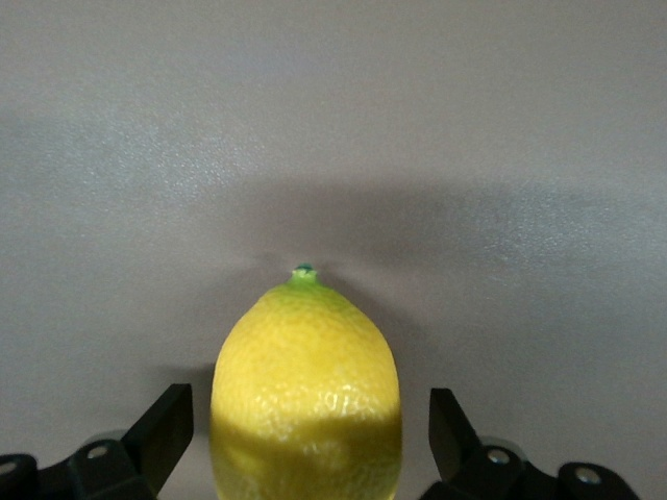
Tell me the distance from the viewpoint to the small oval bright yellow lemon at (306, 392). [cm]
Estimated at 10.9 cm.

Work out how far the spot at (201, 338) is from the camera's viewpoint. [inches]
6.3 in from the camera.

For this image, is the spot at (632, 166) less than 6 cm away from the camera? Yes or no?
no

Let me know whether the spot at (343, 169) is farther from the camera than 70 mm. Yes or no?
yes

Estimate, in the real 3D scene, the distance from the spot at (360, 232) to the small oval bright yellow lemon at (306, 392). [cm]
About 6.9 cm.

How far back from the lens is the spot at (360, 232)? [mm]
I'd estimate 157 mm.

